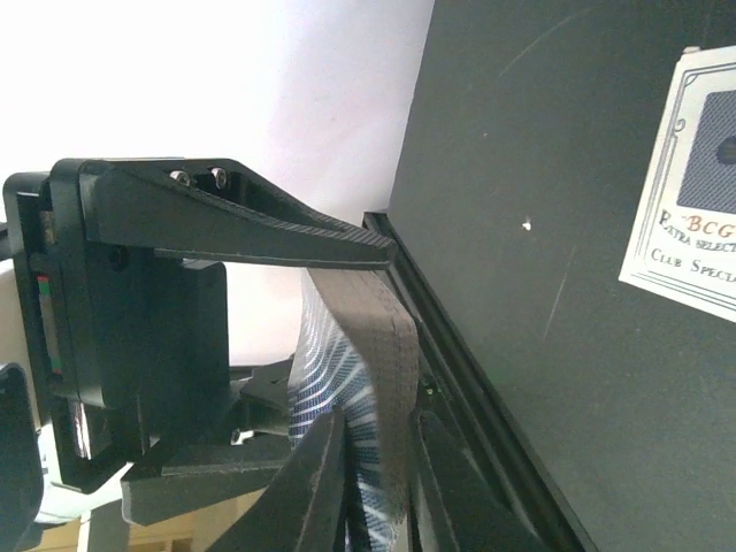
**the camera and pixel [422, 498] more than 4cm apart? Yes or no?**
yes

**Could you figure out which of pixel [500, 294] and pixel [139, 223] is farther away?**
pixel [500, 294]

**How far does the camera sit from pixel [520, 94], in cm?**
approx. 29cm

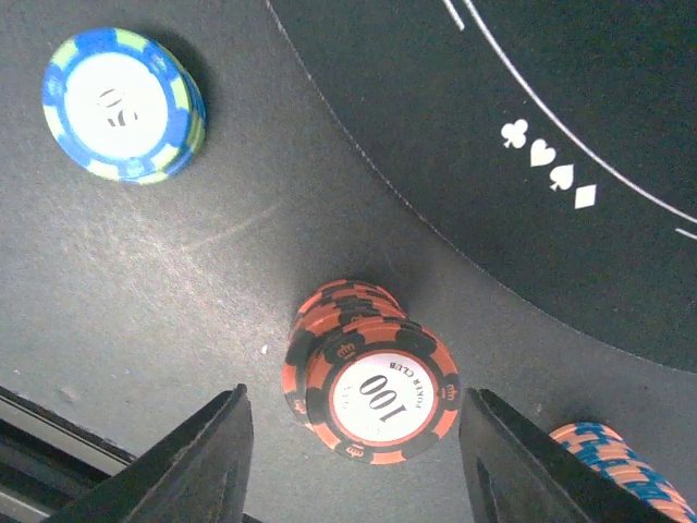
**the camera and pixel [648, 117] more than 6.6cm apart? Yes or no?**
yes

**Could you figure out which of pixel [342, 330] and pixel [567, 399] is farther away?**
pixel [567, 399]

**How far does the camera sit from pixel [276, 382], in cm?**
approx. 15cm

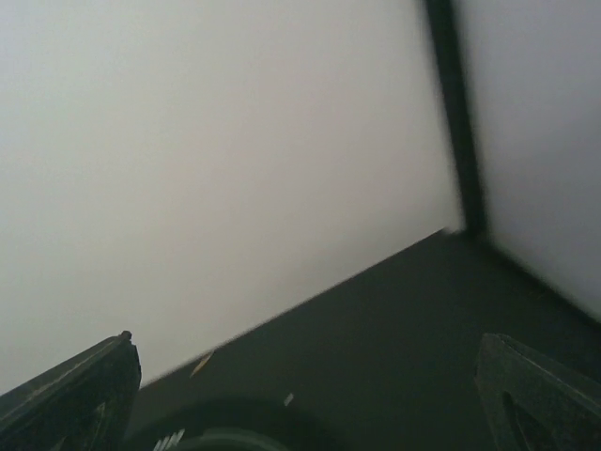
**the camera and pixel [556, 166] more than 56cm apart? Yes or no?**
no

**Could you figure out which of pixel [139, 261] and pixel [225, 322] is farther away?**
pixel [225, 322]

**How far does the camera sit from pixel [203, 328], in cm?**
approx. 55cm

